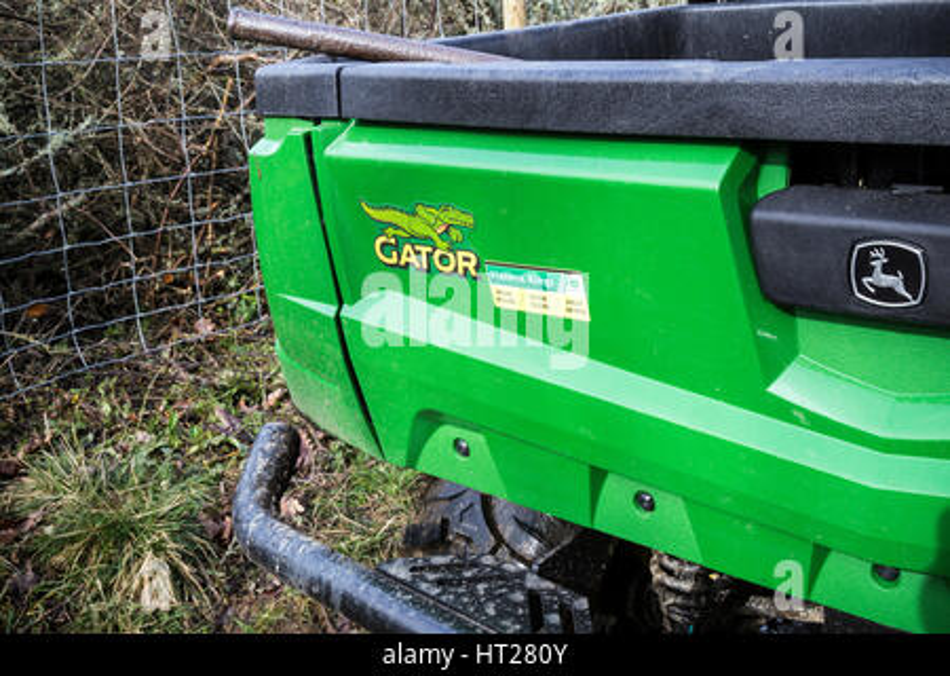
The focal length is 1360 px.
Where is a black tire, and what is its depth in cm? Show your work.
Position in the image: (482, 527)
Endpoints: (410, 524), (575, 535)
Span in pixels = sqrt((575 - 410)**2 + (535 - 524)**2) = 165 px
True span ~ 27.0 cm
Depth = focal length * true span / span in pixels = 1360 * 27.0 / 165 = 222.5 cm
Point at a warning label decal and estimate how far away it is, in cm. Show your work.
Position in the image: (539, 290)
Endpoints: (488, 279), (585, 301)
Span in pixels = sqrt((585 - 488)**2 + (301 - 279)**2) = 99 px
True span ~ 13.1 cm
Depth = focal length * true span / span in pixels = 1360 * 13.1 / 99 = 180.0 cm
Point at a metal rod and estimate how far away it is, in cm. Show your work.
Position in the image: (345, 41)
Endpoints: (229, 24), (514, 60)
Span in pixels = sqrt((514 - 229)**2 + (60 - 24)**2) = 287 px
True span ~ 41.7 cm
Depth = focal length * true span / span in pixels = 1360 * 41.7 / 287 = 197.6 cm
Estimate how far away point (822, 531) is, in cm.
166.9
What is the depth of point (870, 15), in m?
2.468
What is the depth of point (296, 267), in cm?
208.0
